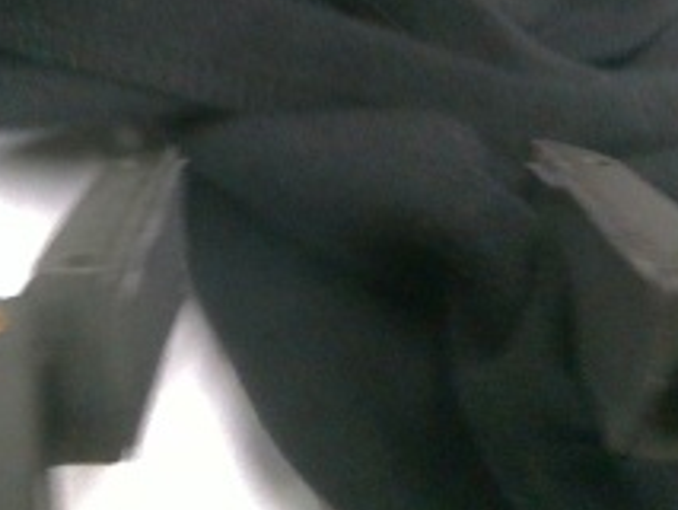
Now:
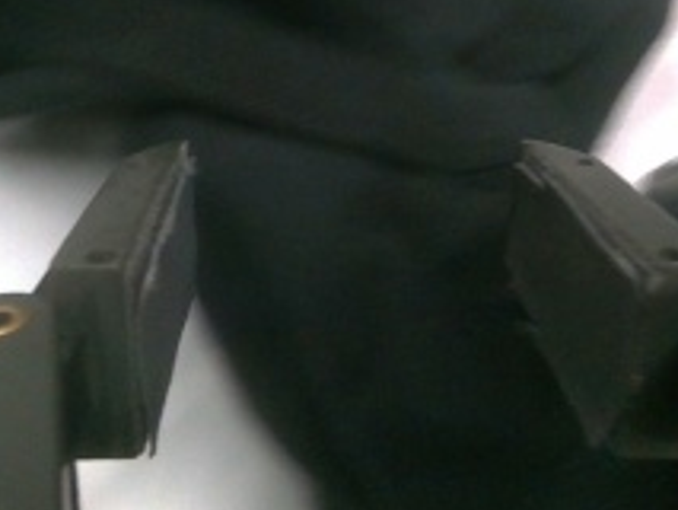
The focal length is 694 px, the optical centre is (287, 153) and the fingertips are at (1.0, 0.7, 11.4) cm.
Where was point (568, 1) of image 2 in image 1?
out of view
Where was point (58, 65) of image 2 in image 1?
[35, 55]
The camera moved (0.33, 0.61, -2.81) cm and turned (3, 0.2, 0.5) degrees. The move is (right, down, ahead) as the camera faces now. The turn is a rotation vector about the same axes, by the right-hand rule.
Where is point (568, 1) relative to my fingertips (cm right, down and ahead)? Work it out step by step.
Match in image 1: out of view, so can't triangulate
Depth by eye ≈ 19.4 cm
Right of the camera = (x - centre x) * depth / focal length = (568 - 287) * 19.4 / 694 = 7.9 cm
Down from the camera = (y - centre y) * depth / focal length = (1 - 153) * 19.4 / 694 = -4.2 cm
From the fingertips = (right, down, depth) - fingertips = (7.9, -4.2, 19.4) - (1.0, 0.7, 11.4) = (6.9, -4.9, 8.0) cm
Is that point where the fingertips would close? no
